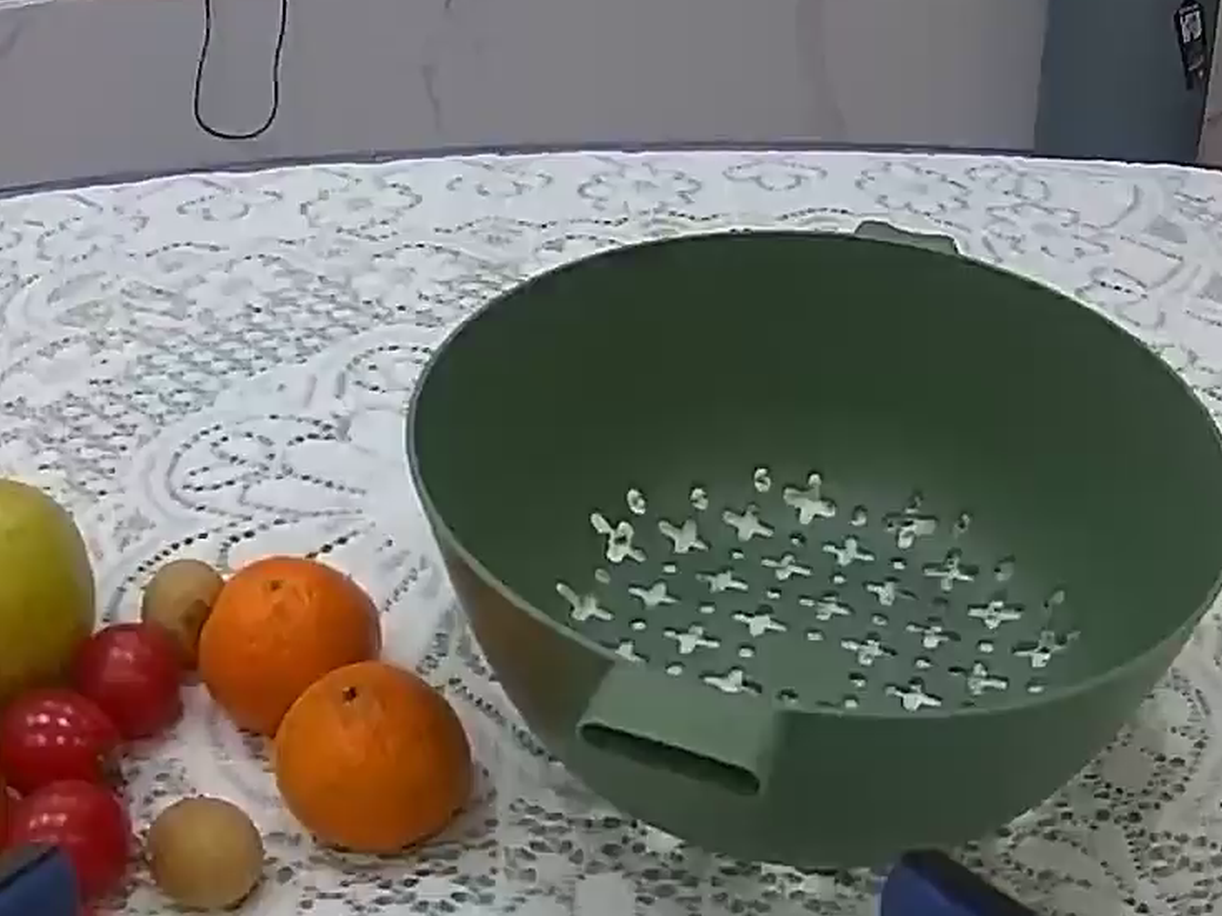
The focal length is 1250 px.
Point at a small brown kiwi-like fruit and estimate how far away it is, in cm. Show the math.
Position in the image: (202, 842)
Opposite edges: (148, 853), (263, 853)
Apparent span = 263 - 148 = 115 px
Physical span ≈ 2.6 cm
Depth = focal length * physical span / apparent span = 1250 * 2.6 / 115 = 28.3 cm
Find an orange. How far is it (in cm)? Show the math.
Position in the image: (368, 760)
Opposite edges: (305, 692), (441, 828)
Apparent span = sqrt((441 - 305)^2 + (828 - 692)^2) = 192 px
Physical span ≈ 4.3 cm
Depth = focal length * physical span / apparent span = 1250 * 4.3 / 192 = 28.0 cm
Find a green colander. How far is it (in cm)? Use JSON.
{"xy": [820, 542], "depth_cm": 36.1}
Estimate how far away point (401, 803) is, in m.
0.270
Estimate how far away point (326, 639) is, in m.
0.303
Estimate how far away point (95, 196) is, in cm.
64.5
